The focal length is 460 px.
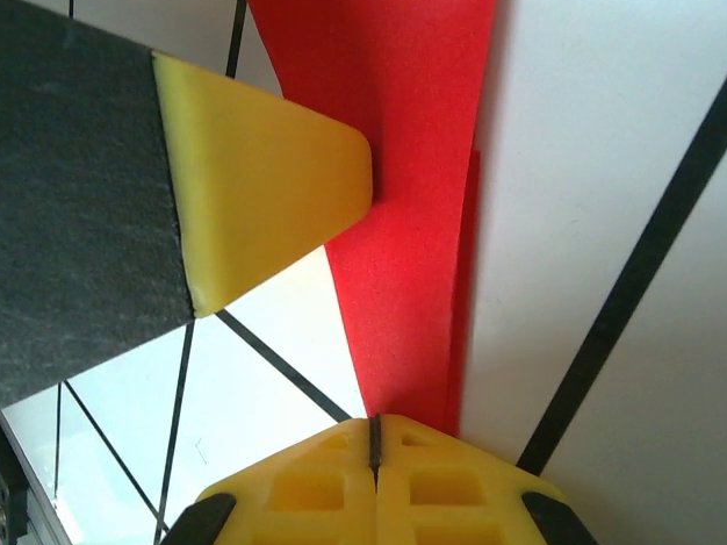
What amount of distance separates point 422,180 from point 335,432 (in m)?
0.05

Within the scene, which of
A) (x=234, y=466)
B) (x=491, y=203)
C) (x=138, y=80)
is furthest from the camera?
(x=234, y=466)

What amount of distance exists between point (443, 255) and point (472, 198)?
1.1 cm

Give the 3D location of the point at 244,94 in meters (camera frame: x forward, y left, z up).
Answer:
(0.060, 0.016, 0.023)

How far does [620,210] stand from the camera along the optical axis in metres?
0.06

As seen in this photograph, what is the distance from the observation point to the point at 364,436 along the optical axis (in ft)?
0.27

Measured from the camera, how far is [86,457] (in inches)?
8.59

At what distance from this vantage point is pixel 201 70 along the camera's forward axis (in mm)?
57

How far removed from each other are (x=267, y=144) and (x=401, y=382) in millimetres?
51

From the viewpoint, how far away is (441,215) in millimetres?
79

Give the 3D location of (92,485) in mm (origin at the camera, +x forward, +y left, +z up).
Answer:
(217, 130, -102)

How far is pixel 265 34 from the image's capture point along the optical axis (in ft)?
0.34

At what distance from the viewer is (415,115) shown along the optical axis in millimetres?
80

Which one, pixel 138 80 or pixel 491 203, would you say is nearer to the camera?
pixel 138 80

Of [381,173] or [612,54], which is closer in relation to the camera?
[612,54]

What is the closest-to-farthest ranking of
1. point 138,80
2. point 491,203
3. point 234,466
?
point 138,80, point 491,203, point 234,466

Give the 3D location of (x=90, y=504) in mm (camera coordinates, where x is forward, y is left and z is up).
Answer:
(224, 135, -114)

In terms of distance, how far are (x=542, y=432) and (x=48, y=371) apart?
72mm

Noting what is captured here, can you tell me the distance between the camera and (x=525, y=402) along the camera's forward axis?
0.08m

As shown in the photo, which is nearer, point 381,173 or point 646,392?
point 646,392

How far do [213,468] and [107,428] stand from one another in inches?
3.23

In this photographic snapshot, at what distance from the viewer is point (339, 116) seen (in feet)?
0.30
